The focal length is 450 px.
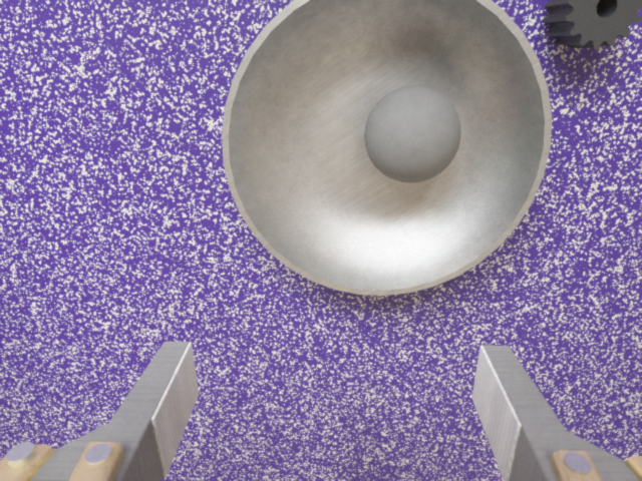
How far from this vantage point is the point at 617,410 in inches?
11.64

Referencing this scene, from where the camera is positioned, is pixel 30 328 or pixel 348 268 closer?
pixel 348 268

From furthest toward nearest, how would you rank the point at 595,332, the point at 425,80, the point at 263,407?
the point at 263,407 > the point at 595,332 > the point at 425,80

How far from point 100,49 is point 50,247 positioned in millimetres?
119

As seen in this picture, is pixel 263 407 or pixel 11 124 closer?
pixel 11 124

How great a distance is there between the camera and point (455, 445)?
0.315 m

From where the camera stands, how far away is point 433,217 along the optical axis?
238 millimetres

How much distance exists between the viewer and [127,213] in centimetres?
25.5

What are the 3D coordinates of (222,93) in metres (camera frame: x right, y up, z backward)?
(-0.049, 0.073, -0.226)

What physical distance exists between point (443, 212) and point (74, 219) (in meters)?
0.206

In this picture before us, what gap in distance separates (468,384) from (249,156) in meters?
0.201

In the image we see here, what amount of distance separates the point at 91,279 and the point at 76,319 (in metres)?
0.033

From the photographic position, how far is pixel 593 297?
26.3 centimetres

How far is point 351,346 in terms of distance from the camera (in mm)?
285

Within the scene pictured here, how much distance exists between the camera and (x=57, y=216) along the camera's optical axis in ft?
0.845

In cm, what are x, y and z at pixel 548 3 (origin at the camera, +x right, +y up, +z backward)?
(10.1, 10.5, -20.0)

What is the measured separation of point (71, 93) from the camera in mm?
229
